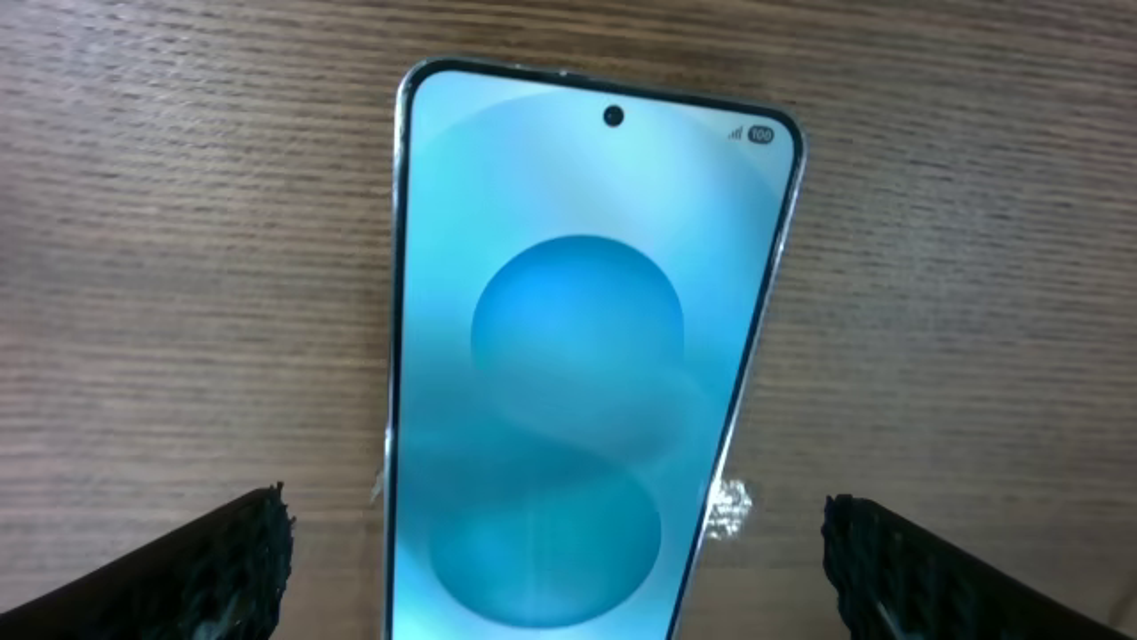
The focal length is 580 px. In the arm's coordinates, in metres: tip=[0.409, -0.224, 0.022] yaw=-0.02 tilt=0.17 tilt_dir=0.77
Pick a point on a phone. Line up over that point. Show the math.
Phone: at (597, 192)
Going straight down, the gripper lands at: (551, 451)
Gap right in the image ≈ 0.008 m
Gap up in the image ≈ 0.052 m
Image right, in the arm's axes = (cos(yaw), sin(yaw)) = (cos(-0.02), sin(-0.02)) = (1.000, -0.020)
Image up, in the arm's axes = (-sin(yaw), cos(yaw)) = (0.020, 1.000)
Move = gap right * image right + gap up * image up = 0.008 * (1.000, -0.020) + 0.052 * (0.020, 1.000) = (0.009, 0.052) m
Goal = tip + move = (0.409, -0.224) + (0.009, 0.052) = (0.418, -0.172) m
Distance to move = sqrt(0.009^2 + 0.052^2) = 0.053 m
Lined up already (within 0.02 m)? 0.053 >= 0.02, so no
